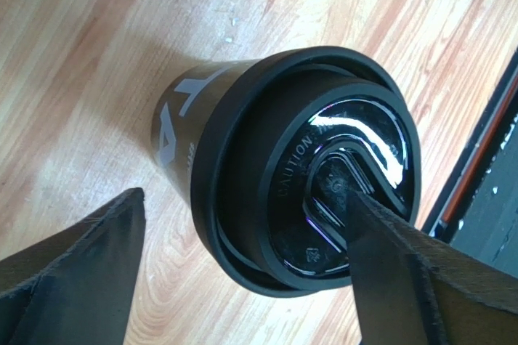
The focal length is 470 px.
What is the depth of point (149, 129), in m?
0.23
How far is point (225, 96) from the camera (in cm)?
14.2
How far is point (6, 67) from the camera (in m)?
0.19
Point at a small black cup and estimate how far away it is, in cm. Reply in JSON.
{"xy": [287, 120], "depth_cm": 13.3}
